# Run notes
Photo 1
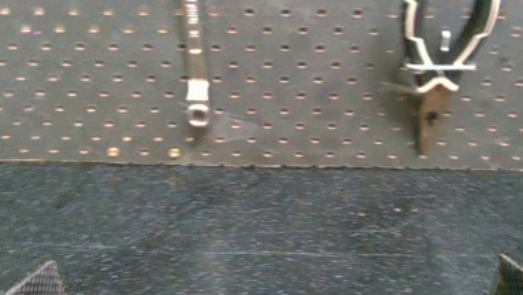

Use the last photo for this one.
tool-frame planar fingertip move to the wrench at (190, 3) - left: 67 millimetres and up: 10 millimetres
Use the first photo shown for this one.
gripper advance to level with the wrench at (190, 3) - 235 millimetres
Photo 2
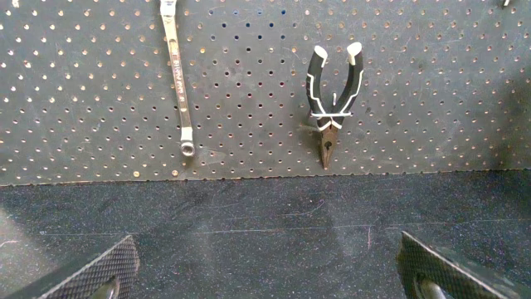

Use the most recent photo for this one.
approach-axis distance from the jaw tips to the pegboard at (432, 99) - 274 millimetres
